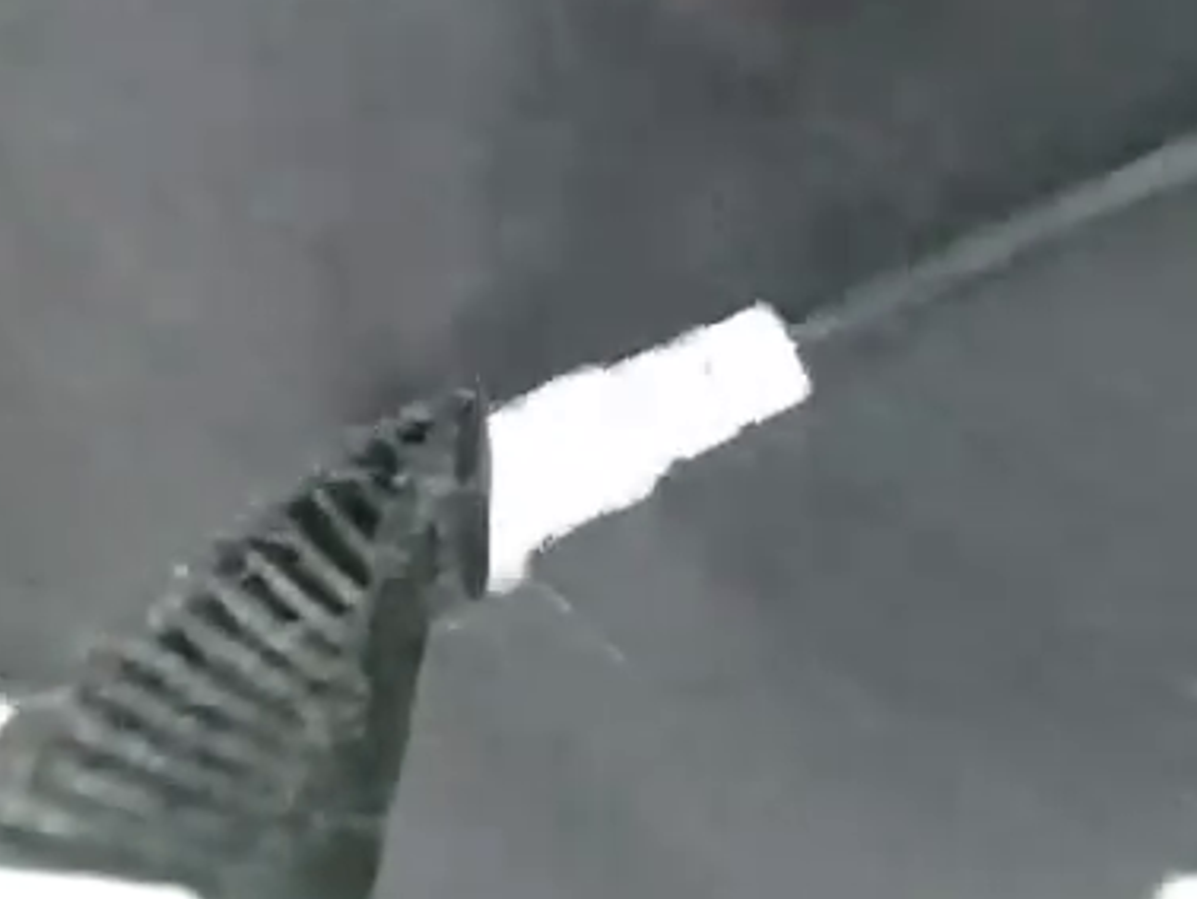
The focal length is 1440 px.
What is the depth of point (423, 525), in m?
0.11
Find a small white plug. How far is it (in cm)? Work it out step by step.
Position in the image: (636, 411)
Opposite edges: (580, 368), (656, 486)
Apparent size = sqrt((656 - 580)**2 + (486 - 368)**2) = 140 px
Actual size ~ 1.4 cm
Distance = focal length * actual size / apparent size = 1440 * 1.4 / 140 = 14.4 cm
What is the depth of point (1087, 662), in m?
0.14
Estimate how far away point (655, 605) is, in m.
0.14
